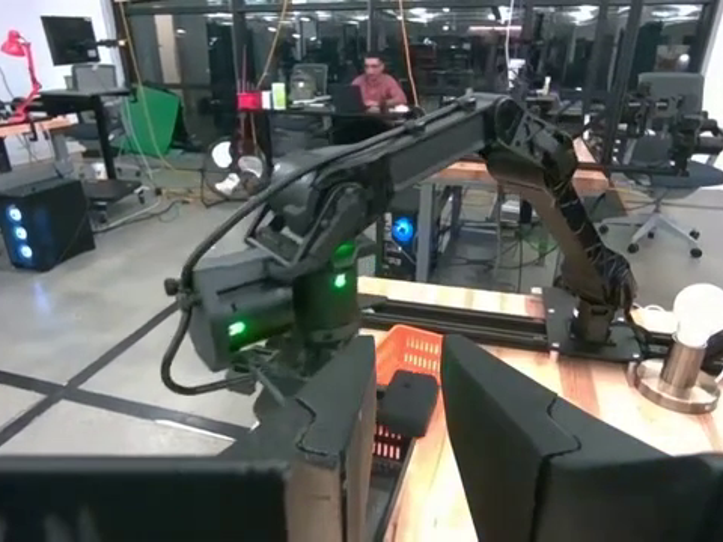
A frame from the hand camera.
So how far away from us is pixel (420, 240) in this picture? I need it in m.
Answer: Around 2.1 metres
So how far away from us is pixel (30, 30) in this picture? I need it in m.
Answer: Around 3.6 metres
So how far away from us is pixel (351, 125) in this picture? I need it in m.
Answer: Around 4.7 metres
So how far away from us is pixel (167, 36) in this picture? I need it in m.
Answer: Around 5.1 metres
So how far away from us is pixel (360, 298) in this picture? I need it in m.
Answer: Around 0.8 metres
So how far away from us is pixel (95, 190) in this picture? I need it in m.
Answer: Around 3.9 metres
